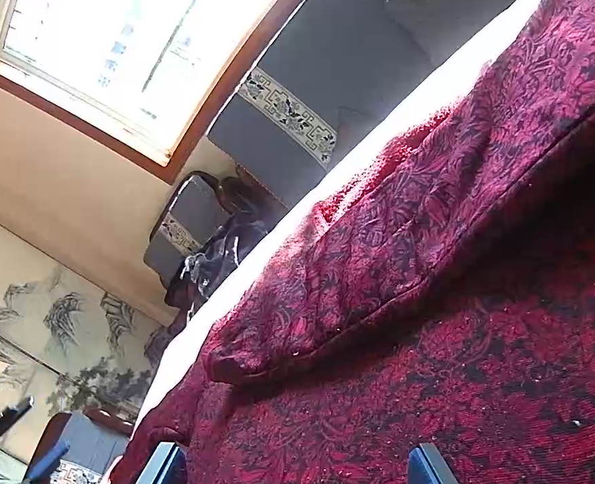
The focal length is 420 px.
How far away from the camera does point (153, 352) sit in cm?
205.3

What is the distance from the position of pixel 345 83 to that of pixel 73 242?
1582 millimetres

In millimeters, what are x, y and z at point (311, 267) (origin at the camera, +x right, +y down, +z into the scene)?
(10, 19, 317)

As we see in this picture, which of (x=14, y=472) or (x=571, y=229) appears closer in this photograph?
(x=571, y=229)

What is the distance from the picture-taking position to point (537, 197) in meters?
0.139

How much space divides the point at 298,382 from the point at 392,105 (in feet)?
3.585

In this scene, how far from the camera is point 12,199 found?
1865mm

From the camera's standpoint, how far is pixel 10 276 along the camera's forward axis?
1805mm

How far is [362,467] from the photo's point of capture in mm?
153

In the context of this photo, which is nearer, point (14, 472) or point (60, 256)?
point (14, 472)

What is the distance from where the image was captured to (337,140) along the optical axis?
1306 millimetres

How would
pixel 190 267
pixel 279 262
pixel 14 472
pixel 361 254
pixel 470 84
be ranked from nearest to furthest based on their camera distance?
pixel 361 254
pixel 470 84
pixel 279 262
pixel 190 267
pixel 14 472

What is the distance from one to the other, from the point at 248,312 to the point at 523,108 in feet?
0.883

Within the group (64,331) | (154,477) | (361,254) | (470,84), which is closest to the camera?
(154,477)

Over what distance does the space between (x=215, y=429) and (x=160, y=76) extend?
177.6 cm

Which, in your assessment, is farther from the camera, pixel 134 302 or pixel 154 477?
pixel 134 302

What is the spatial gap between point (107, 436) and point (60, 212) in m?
1.147

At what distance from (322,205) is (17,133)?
77.23 inches

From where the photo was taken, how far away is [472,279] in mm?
171

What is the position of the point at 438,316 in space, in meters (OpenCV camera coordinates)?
(0.064, 0.032, 0.179)

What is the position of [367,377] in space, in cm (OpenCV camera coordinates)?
(3.5, 6.6, 19.5)

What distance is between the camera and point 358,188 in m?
0.364

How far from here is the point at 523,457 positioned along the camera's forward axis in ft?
0.330
